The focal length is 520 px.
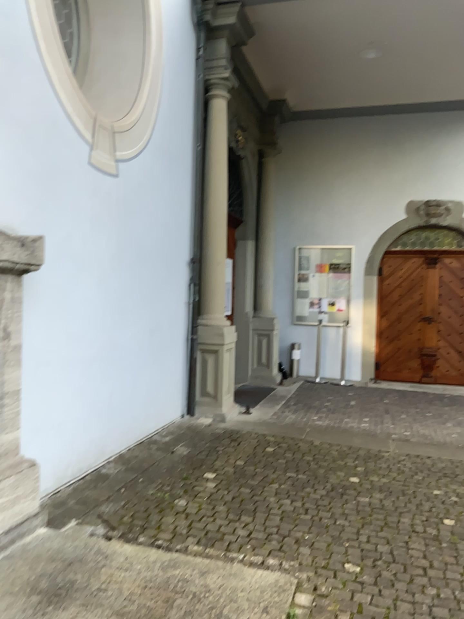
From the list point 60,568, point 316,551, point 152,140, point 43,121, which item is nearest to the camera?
point 60,568

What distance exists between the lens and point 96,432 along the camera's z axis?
3959 mm

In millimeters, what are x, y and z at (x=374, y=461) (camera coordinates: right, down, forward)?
(1265, 1401, 4582)

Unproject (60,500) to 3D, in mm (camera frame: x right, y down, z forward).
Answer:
(-1079, 1250, 3289)

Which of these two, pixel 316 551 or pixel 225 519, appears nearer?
pixel 316 551

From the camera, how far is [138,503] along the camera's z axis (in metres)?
3.38

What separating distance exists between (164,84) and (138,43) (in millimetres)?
453

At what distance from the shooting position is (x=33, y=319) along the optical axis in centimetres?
312

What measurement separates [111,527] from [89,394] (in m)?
1.10

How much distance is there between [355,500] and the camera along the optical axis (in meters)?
3.69

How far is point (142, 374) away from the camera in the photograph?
4.84 metres

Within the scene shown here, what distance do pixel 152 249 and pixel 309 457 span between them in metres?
2.37

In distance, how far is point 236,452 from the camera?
464cm

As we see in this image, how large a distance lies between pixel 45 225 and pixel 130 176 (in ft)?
4.28

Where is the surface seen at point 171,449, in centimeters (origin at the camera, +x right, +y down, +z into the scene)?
(-53, 130, 460)

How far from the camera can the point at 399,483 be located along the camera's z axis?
4094 mm

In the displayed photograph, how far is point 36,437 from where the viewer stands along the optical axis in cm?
318

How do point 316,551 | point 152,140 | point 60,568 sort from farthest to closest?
point 152,140 → point 316,551 → point 60,568

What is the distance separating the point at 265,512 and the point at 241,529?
32 cm

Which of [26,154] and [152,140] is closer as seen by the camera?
[26,154]

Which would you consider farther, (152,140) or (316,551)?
(152,140)

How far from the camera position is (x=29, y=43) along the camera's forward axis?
118 inches

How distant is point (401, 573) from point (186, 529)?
120cm
